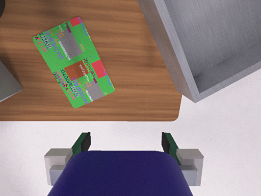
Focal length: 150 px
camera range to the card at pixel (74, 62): 16.7cm.
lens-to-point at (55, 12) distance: 15.1cm.
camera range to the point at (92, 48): 16.4cm.
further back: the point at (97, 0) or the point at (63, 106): The point at (63, 106).
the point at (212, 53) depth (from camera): 17.9cm.
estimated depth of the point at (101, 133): 19.9cm.
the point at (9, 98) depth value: 17.1cm.
